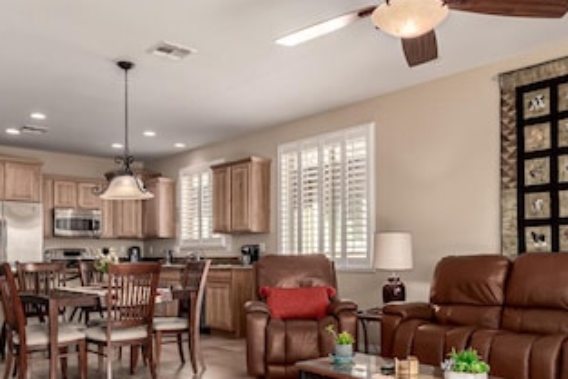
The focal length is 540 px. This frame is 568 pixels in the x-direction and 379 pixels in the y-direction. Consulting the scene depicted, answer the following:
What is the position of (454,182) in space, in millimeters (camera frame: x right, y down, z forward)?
(1603, -49, 5080)

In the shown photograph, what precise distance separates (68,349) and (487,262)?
11.1 feet

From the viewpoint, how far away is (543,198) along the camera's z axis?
4423 millimetres

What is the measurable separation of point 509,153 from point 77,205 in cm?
660

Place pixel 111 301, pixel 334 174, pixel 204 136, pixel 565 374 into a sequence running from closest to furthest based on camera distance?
pixel 565 374
pixel 111 301
pixel 334 174
pixel 204 136

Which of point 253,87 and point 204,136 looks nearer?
point 253,87

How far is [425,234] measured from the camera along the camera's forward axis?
5.26 meters

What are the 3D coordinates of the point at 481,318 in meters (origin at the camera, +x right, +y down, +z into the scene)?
(1.53, 1.00, 4.02)

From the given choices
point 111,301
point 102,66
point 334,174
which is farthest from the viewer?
point 334,174

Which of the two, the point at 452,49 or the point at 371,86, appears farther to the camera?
the point at 371,86

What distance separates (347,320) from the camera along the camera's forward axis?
4.21 metres

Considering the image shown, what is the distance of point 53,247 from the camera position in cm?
871

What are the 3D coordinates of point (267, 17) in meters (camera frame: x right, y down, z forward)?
(-0.11, -1.18, 4.02)

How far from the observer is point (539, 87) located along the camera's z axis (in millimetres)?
4574

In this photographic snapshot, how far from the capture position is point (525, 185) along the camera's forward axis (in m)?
4.54

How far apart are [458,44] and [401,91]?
3.92ft

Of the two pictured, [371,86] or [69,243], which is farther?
[69,243]

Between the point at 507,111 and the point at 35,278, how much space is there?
4.42 metres

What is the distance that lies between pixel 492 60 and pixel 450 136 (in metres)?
0.73

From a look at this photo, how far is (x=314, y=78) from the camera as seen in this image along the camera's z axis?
537 cm

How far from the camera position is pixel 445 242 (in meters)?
5.08

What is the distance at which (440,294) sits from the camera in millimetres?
4382

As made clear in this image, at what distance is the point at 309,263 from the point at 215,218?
2891 millimetres
